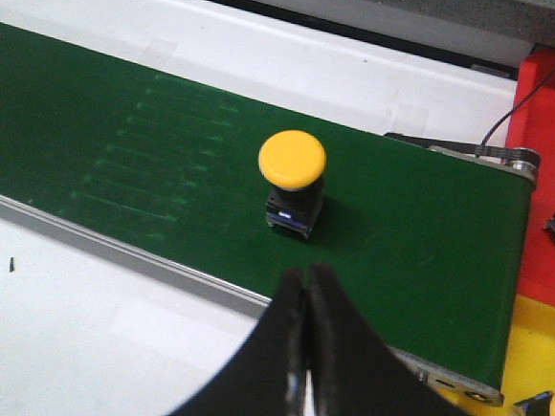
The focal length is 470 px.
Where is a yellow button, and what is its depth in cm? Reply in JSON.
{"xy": [292, 157], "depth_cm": 26.4}
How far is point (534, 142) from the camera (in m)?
0.434
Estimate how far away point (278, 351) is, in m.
0.077
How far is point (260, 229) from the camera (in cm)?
32.2
